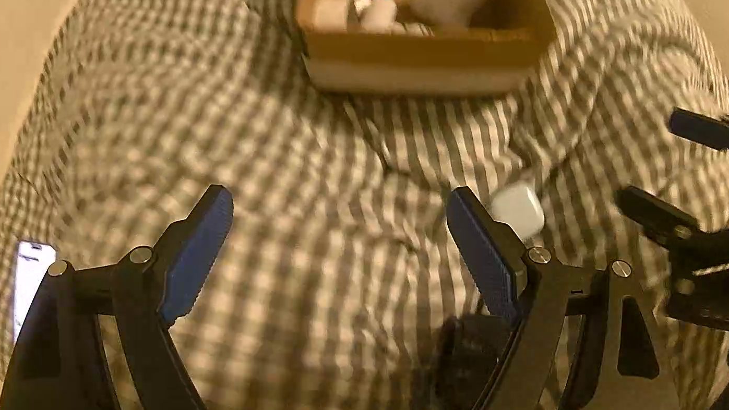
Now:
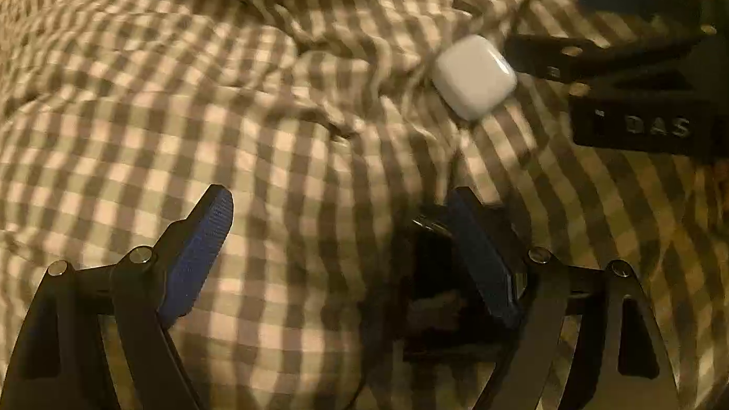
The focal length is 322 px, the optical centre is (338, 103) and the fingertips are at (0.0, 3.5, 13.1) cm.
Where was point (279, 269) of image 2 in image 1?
[370, 348]
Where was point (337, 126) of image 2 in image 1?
[414, 247]
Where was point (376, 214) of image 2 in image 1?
[432, 312]
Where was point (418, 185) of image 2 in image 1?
[463, 295]
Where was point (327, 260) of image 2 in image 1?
[399, 343]
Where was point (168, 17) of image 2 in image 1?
[277, 121]
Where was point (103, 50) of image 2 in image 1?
[221, 148]
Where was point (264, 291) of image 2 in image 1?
[360, 363]
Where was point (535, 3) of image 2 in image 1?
[574, 160]
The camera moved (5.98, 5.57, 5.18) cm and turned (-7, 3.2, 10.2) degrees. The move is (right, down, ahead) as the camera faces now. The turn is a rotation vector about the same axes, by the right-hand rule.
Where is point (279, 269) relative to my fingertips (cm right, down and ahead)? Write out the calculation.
Same point in image 1: (370, 348)
Lens distortion: too large to triangulate
Depth by eye ≈ 12.4 cm
Right of the camera ≈ -2.6 cm
Down from the camera ≈ 7.1 cm
From the fingertips = (right, down, depth) − fingertips = (-2.6, 7.1, 12.4) − (0.0, 3.5, 13.1) = (-2.6, 3.6, -0.7) cm
Would the fingertips close on that exact spot? no
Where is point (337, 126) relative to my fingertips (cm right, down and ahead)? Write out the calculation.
Same point in image 1: (414, 247)
Lens distortion: too large to triangulate
Depth by eye ≈ 17.8 cm
Right of the camera = (x − centre x) × depth ÷ focal length = (337 − 338) × 17.8 ÷ 322 = -0.1 cm
Down from the camera = (y − centre y) × depth ÷ focal length = (126 − 103) × 17.8 ÷ 322 = 1.3 cm
From the fingertips = (right, down, depth) − fingertips = (-0.1, 1.3, 17.8) − (0.0, 3.5, 13.1) = (-0.1, -2.2, 4.7) cm
Would the fingertips close on that exact spot? no
